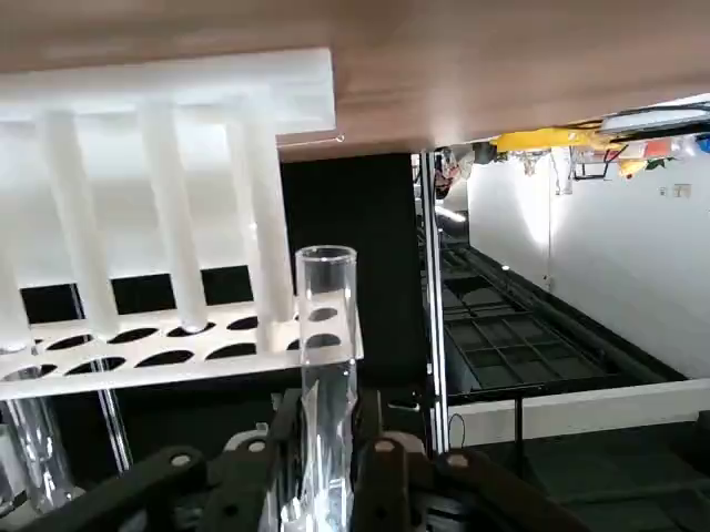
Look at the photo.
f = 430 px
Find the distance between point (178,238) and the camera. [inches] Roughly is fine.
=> Point (178,238) sits about 5 in away.
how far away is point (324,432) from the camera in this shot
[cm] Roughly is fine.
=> Close to 14 cm.
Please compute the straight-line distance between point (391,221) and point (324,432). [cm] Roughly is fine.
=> 130 cm or so.
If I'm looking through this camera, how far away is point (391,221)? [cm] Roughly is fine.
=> Somewhere near 141 cm.
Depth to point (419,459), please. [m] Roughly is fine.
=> Estimated at 0.11 m.
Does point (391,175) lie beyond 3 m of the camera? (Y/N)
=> N
